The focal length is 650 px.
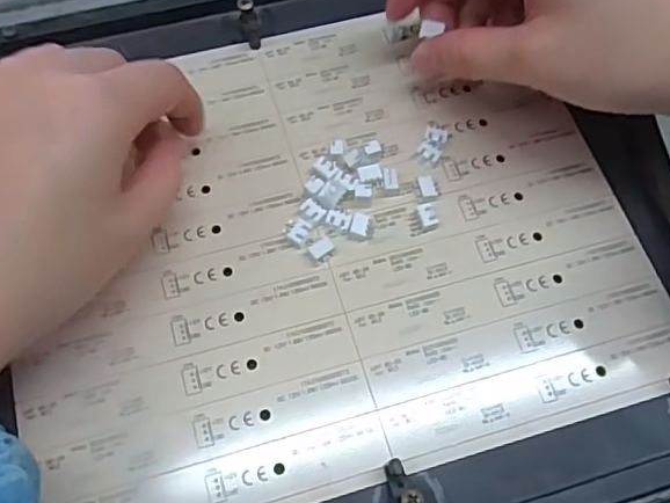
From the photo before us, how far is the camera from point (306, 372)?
252mm

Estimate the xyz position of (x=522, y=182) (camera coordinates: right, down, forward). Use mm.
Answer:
(83, -31, 293)

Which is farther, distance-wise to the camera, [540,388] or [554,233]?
[554,233]

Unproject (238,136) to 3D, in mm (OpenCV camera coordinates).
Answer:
(-44, -52, 293)

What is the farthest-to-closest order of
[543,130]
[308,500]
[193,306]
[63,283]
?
1. [543,130]
2. [193,306]
3. [308,500]
4. [63,283]

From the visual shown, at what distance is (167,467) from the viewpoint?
23.6cm

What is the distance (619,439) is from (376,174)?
0.141 m

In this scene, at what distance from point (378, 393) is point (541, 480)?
67mm

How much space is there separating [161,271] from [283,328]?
5.5cm

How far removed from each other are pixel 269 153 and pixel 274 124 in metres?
0.015

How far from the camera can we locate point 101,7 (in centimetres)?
30.9

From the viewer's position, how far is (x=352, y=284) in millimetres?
268

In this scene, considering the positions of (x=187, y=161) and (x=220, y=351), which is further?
(x=187, y=161)

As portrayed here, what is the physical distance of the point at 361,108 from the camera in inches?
11.93

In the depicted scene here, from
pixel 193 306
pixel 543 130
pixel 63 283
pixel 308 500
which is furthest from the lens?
pixel 543 130

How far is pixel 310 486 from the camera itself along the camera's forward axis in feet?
0.777

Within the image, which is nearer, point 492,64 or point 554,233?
point 492,64

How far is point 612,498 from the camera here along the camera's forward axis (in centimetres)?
23.3

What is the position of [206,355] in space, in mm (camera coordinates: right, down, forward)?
(-50, 41, 252)

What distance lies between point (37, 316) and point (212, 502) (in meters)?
0.093

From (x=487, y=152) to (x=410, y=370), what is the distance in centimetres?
10.8

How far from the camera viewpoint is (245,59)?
0.310 metres

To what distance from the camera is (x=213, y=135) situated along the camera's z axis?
292 mm
